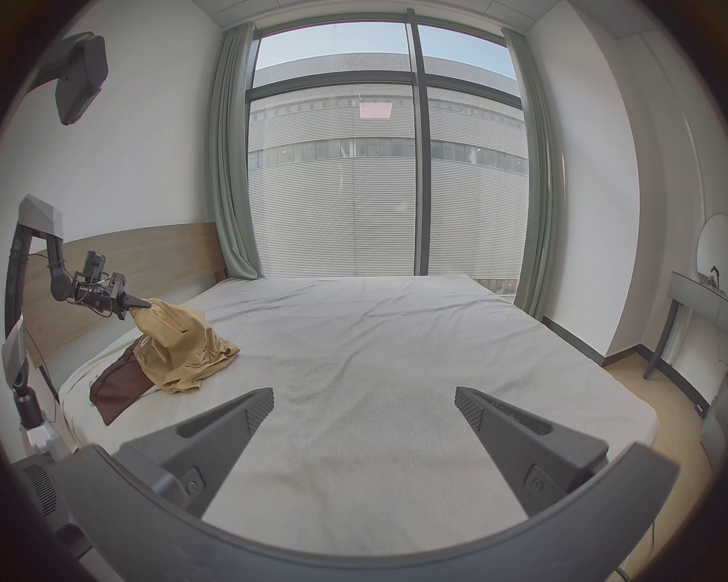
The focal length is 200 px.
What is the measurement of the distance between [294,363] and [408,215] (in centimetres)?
136.0

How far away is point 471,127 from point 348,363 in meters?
1.877

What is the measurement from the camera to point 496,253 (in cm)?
143.9

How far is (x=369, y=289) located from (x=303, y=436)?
0.913m

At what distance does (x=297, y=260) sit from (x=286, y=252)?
121mm

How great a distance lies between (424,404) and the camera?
379mm

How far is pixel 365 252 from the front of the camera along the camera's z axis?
5.107ft

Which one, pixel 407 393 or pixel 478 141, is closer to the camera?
pixel 407 393

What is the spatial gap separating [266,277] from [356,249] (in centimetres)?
75.6

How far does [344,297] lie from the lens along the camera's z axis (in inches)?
40.84

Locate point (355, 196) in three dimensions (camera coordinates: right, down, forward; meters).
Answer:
(-0.060, -0.732, 1.434)

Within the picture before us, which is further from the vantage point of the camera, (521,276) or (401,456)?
(521,276)

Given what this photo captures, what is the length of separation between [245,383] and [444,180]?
1650 mm

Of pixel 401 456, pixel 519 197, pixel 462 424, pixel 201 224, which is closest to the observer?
pixel 401 456

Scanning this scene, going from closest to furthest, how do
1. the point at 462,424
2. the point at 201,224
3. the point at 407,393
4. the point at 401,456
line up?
the point at 401,456 → the point at 462,424 → the point at 407,393 → the point at 201,224

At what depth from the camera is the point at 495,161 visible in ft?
4.005

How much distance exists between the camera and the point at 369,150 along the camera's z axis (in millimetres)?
1322

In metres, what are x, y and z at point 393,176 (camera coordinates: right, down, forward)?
(0.228, -0.885, 1.385)

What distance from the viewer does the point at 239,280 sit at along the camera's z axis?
4.455 feet

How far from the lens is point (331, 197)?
1.434 meters

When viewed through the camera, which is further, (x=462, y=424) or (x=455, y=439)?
(x=462, y=424)

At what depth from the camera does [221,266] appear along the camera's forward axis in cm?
138.6

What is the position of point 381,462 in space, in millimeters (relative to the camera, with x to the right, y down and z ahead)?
(30, 289, 266)
